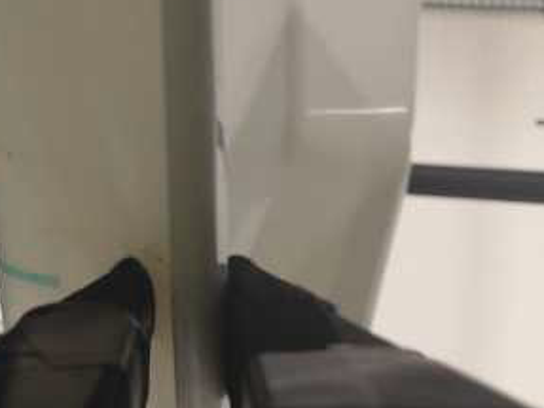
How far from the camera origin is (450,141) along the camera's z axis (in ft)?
5.06

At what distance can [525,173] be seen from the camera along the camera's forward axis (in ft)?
3.03

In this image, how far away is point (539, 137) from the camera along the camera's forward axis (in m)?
1.52

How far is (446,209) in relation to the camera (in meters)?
1.64

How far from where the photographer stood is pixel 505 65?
1.50m

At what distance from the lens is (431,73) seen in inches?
59.70

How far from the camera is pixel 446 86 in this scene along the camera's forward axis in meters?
1.52
